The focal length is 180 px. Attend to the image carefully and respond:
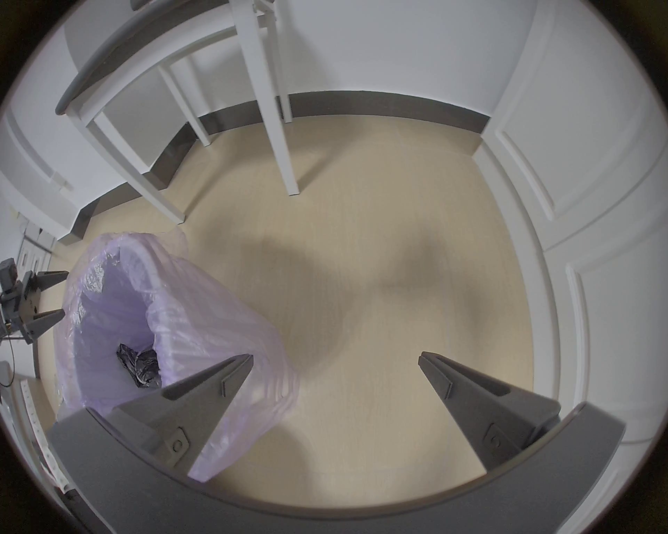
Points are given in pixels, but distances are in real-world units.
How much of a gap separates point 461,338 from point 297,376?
1.035 ft

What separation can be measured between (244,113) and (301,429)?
92.8 centimetres

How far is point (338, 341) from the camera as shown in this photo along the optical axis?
30.3cm

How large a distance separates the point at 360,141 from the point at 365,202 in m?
0.251

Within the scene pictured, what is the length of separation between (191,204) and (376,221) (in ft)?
1.671

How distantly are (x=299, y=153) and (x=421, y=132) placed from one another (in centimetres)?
43.6

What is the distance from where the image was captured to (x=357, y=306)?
1.057 ft

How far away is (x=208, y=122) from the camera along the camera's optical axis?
1.621 ft

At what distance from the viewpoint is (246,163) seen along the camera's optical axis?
462mm

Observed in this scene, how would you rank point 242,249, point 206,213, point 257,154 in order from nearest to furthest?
1. point 242,249
2. point 206,213
3. point 257,154

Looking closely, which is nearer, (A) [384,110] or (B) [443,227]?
(B) [443,227]

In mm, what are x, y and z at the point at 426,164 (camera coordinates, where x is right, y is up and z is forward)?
(270, 300, 445)

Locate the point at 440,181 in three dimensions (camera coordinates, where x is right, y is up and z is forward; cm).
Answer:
(29.5, 23.6, 42.2)

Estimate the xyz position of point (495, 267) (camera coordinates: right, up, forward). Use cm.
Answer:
(38.3, -0.1, 33.7)

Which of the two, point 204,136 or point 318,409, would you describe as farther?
point 204,136

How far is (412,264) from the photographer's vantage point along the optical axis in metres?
0.346

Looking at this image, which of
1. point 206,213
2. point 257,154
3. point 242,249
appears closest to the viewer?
point 242,249

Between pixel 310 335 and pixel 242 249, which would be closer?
pixel 310 335

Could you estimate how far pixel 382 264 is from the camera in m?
0.347

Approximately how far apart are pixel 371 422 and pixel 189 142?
3.426 ft

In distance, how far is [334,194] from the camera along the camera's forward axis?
0.408 meters

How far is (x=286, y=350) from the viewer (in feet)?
0.980

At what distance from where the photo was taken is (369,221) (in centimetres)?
38.1
